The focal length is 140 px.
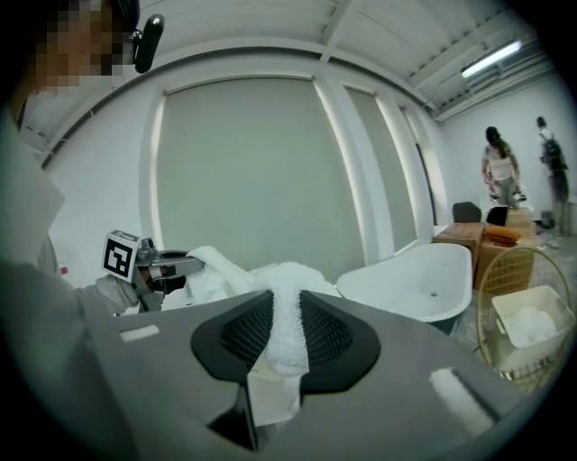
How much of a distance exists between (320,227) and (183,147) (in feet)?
4.018

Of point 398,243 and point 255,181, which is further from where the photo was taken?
point 398,243

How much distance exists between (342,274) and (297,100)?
65.09 inches

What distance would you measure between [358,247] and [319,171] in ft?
2.427

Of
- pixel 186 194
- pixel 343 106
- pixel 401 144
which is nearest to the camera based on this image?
pixel 186 194

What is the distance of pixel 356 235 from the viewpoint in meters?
1.127

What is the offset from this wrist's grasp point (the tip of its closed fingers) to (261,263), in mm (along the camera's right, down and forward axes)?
(-190, 204, 799)

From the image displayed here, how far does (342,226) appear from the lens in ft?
3.566

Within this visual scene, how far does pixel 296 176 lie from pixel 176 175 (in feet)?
2.909

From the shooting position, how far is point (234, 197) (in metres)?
0.874

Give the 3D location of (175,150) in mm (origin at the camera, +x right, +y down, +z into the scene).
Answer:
(-863, -568, 754)

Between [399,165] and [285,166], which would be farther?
[399,165]

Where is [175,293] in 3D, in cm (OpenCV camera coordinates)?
(-65.6, 38.2, 58.8)

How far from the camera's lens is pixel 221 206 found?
0.849 metres

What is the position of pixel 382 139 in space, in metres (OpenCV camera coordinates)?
(1.109, -1.051, 1.274)

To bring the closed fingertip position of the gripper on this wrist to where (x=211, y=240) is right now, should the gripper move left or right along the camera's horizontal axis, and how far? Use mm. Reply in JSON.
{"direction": "left", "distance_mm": 520}

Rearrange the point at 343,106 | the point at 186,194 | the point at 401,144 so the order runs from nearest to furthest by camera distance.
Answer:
the point at 186,194
the point at 343,106
the point at 401,144

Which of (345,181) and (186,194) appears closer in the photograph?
(186,194)

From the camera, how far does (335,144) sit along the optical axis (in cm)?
109.5

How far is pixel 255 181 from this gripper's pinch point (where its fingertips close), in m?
0.917

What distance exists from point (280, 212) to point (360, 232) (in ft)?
2.419

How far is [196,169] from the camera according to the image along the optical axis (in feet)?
2.637

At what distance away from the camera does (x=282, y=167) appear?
96.3cm

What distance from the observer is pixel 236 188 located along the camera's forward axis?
878mm

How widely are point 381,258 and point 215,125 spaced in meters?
1.718

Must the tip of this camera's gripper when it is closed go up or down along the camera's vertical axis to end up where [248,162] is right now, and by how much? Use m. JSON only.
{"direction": "up", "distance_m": 0.513}

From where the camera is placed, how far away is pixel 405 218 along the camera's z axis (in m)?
1.338
